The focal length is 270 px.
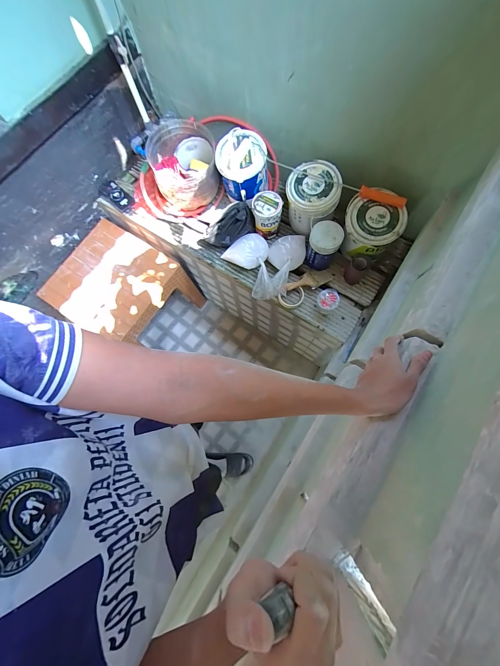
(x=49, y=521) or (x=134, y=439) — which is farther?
(x=134, y=439)

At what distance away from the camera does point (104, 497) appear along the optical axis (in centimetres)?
30.0

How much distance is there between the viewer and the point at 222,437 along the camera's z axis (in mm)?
1463

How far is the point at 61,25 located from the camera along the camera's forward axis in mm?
759

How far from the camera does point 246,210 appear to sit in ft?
3.251

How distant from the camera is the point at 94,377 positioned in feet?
0.841

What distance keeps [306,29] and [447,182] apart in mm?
537

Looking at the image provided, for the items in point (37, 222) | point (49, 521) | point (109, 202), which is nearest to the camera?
point (49, 521)

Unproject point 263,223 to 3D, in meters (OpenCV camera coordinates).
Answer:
(0.052, -0.410, 1.019)

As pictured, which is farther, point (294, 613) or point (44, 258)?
point (44, 258)

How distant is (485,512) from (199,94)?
135.9cm

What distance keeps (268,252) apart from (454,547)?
97.9cm

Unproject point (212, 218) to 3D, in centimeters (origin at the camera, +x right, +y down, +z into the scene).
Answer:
(-15.7, -48.4, 115.5)

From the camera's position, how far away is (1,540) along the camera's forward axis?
6.93 inches

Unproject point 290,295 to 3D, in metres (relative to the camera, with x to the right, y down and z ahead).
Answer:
(0.156, -0.146, 1.054)

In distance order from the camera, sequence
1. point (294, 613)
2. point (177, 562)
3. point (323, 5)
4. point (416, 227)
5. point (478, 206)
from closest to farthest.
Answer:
1. point (294, 613)
2. point (177, 562)
3. point (478, 206)
4. point (323, 5)
5. point (416, 227)

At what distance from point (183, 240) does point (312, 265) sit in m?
0.528

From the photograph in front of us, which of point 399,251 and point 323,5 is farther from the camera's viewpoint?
point 399,251

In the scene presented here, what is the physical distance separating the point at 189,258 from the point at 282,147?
0.554 meters

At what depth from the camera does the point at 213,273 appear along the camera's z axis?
115.4 centimetres

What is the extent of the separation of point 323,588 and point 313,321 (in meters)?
0.877

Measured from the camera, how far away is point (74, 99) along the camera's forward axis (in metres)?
0.872

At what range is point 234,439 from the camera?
1466 millimetres
